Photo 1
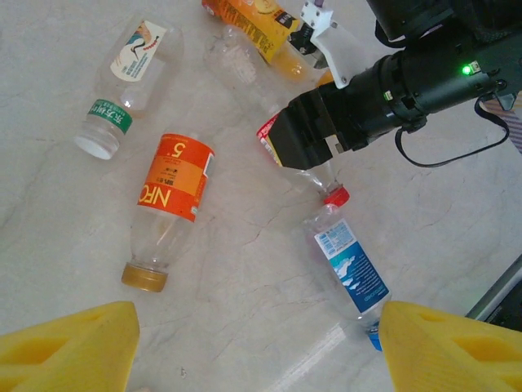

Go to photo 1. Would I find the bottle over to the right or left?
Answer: left
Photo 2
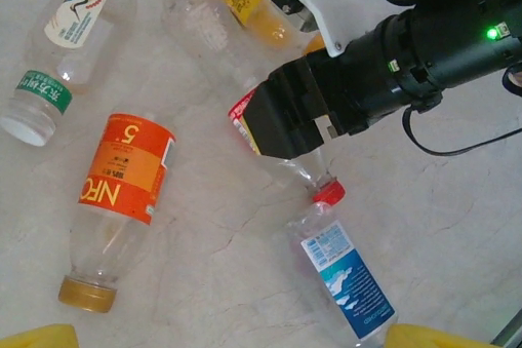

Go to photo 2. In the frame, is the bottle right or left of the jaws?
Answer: left
